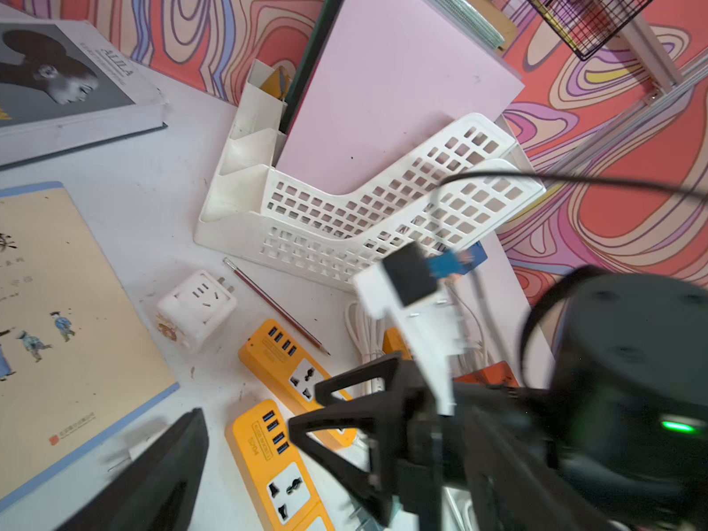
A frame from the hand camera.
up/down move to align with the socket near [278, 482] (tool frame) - down: 0.210 m
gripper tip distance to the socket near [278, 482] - 0.238 m
